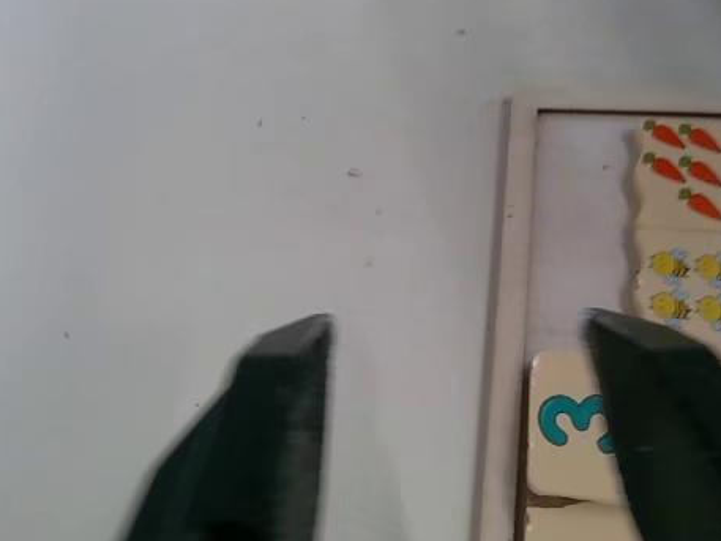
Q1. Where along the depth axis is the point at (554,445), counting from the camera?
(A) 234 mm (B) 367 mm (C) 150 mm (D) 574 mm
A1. C

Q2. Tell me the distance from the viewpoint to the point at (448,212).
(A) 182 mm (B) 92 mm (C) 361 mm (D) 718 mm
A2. A

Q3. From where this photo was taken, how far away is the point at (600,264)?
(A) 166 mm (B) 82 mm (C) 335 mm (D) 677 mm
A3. A

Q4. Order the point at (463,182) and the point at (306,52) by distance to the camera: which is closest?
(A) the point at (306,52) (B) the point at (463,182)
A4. B

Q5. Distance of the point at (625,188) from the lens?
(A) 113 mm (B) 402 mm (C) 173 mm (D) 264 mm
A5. C

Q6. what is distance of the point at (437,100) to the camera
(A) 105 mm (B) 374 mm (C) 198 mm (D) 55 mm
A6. C

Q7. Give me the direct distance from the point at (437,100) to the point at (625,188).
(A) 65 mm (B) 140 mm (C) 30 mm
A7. A

